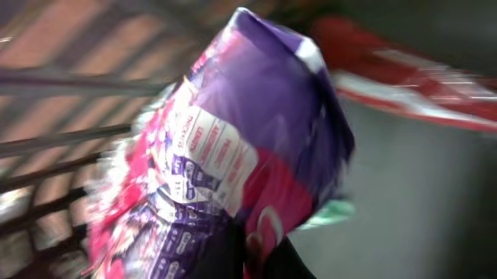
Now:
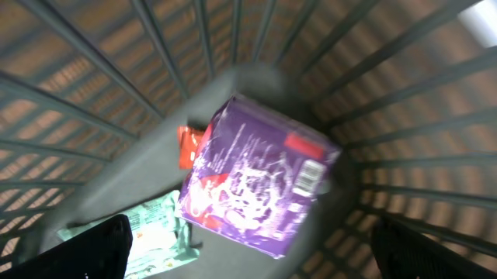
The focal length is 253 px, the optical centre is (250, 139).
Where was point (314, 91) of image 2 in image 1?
out of view
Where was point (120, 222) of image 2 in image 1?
on the gripper
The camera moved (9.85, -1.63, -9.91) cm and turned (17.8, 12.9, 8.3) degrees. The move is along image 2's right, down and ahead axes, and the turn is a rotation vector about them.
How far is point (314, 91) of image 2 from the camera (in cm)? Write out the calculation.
Same point in image 1: out of view, so can't triangulate
Depth by eye ~ 28.3 cm
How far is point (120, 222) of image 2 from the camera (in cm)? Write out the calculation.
Same point in image 1: it moves with the camera, so can't triangulate
Depth by eye ~ 9.0 cm
